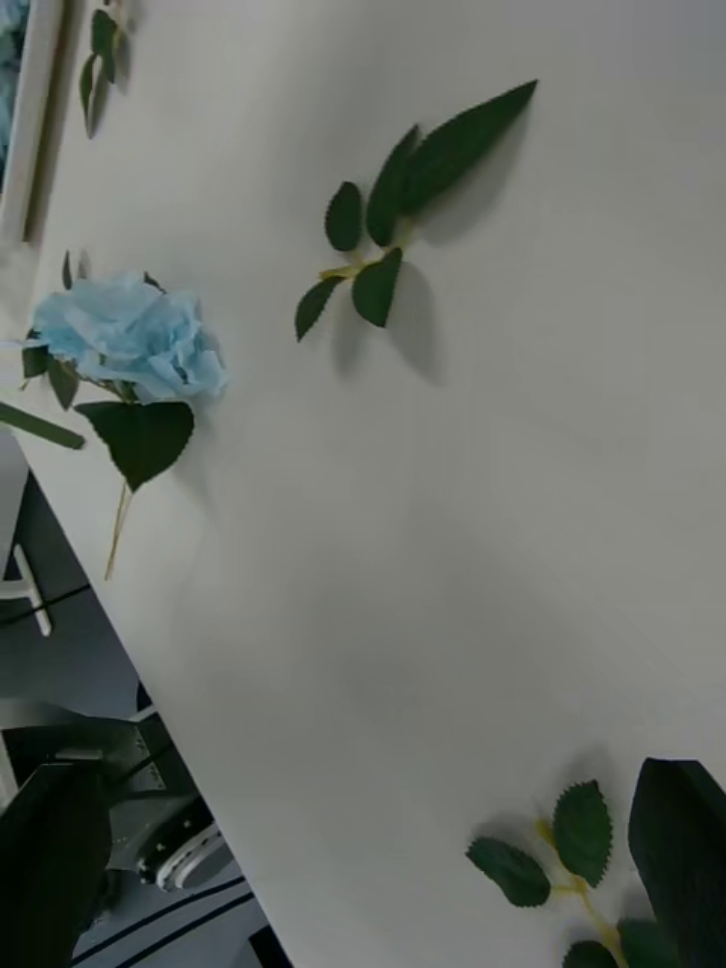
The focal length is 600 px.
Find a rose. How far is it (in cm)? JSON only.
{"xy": [127, 327], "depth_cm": 42.3}
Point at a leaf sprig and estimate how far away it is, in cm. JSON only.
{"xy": [412, 176], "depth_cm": 28.9}
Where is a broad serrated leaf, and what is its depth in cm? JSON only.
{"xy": [449, 153], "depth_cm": 27.6}
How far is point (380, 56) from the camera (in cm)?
32.0
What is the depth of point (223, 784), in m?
0.442
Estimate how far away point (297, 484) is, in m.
0.374
